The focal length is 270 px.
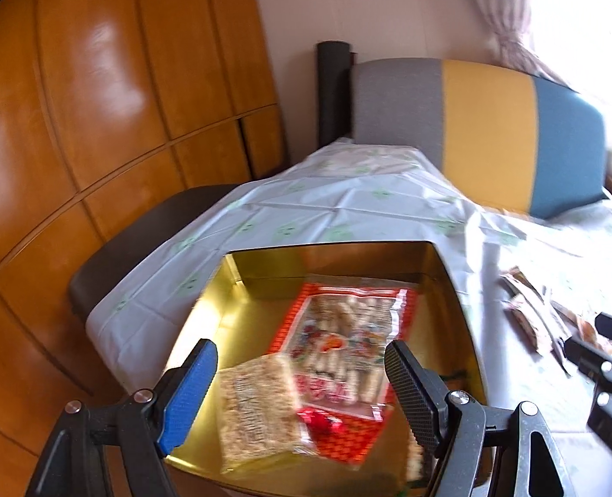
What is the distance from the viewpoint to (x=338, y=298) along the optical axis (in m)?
0.298

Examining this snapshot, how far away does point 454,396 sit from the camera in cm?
6.6

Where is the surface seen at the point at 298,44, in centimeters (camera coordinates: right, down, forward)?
(-3.1, -106.8, 109.1)

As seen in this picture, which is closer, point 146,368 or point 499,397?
point 499,397

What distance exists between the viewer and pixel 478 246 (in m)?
0.352

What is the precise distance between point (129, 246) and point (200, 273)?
0.311m

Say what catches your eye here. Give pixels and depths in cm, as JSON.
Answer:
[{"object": "red bag", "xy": [341, 348], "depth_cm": 24.1}, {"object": "rice cake", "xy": [255, 408], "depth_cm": 19.4}]

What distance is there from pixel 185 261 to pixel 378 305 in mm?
347

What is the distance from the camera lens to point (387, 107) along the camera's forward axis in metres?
0.895

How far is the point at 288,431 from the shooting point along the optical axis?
17.3 cm

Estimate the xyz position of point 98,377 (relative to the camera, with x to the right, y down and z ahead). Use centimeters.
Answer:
(-70.9, 42.1, 61.9)

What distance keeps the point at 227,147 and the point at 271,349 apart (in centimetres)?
102.1

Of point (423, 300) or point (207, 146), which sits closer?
point (423, 300)

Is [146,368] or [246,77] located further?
[246,77]

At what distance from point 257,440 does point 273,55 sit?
158.5cm

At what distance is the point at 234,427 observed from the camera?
0.181 m

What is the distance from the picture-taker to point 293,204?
551mm

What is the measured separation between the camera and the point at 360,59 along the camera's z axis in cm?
99.8
